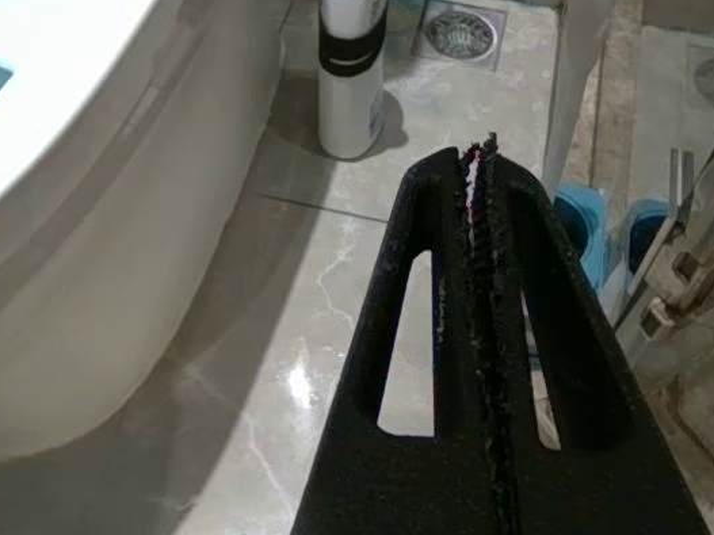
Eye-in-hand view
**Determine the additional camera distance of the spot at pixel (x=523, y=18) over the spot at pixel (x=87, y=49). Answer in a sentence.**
Compared with the spot at pixel (x=87, y=49), the spot at pixel (x=523, y=18) is farther from the lens by 59.1 centimeters.

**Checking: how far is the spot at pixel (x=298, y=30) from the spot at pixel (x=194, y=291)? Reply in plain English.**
Straight-line distance, the spot at pixel (x=298, y=30) to the spot at pixel (x=194, y=291): 37.0 centimeters.

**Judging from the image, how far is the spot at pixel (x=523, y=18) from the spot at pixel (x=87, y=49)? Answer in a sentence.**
Measured point to point, the spot at pixel (x=523, y=18) and the spot at pixel (x=87, y=49) are 70.8 centimeters apart.

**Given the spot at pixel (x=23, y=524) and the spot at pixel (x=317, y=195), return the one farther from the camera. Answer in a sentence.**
Of the spot at pixel (x=23, y=524) and the spot at pixel (x=317, y=195), the camera is farther from the spot at pixel (x=317, y=195).

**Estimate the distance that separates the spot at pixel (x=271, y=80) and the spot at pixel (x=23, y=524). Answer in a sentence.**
Taking depth into account, the spot at pixel (x=271, y=80) and the spot at pixel (x=23, y=524) are 50.1 centimeters apart.

